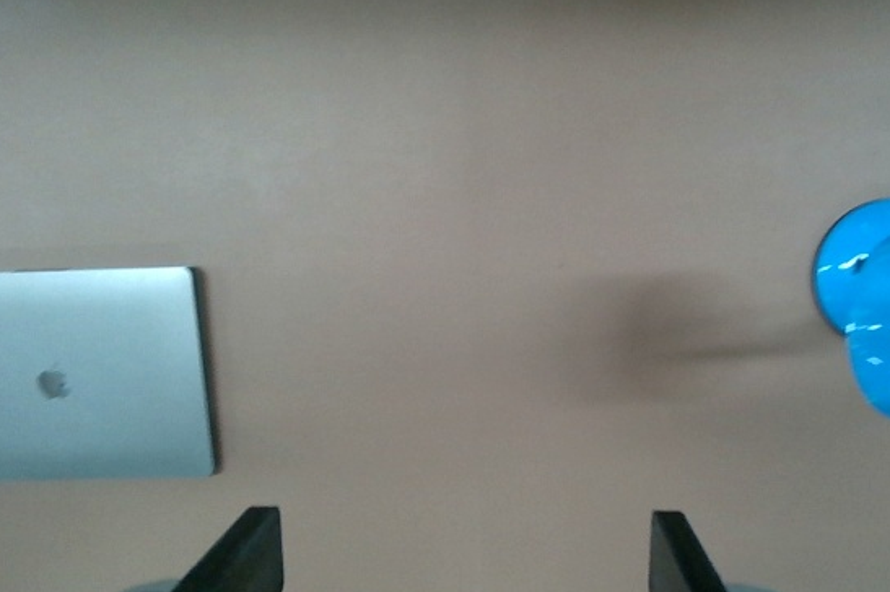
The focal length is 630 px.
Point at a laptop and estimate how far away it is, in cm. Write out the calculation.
Pixel: (98, 389)
Edges: (99, 270), (102, 476)
Apparent size = sqrt((102 - 99)^2 + (476 - 270)^2) = 206 px
True size: about 20.9 cm
Distance from the camera = focal length * true size / apparent size = 630 * 20.9 / 206 = 63.9 cm
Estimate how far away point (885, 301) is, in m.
0.365
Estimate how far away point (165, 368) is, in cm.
61.3
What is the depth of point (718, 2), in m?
0.571
